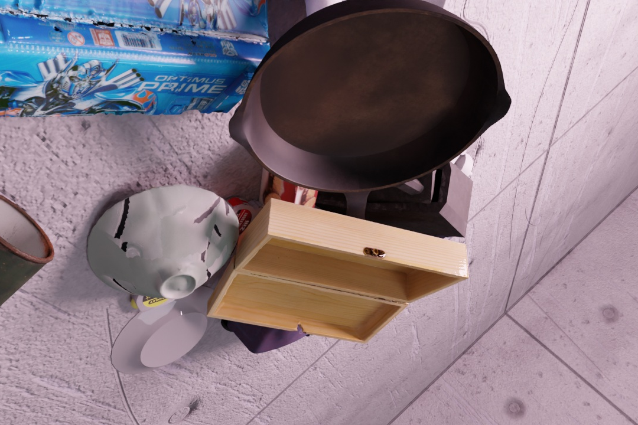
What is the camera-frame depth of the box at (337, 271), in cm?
68.9
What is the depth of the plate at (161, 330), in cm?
77.5
